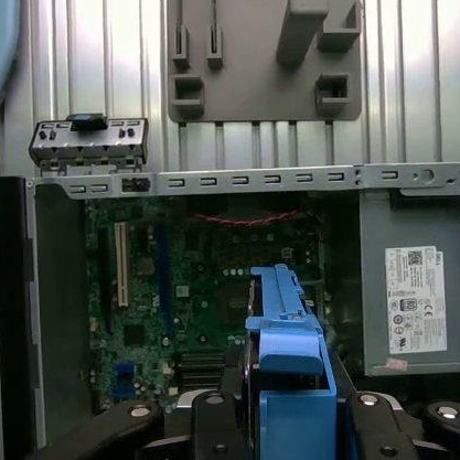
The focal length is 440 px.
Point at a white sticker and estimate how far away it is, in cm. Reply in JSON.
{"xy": [415, 267], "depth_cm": 31.8}
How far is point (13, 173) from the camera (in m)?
0.470
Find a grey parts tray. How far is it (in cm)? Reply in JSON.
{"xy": [264, 4], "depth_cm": 46.4}
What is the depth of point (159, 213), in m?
0.456
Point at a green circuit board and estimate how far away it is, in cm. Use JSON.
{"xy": [168, 269], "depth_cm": 45.4}
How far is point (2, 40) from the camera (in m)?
0.434
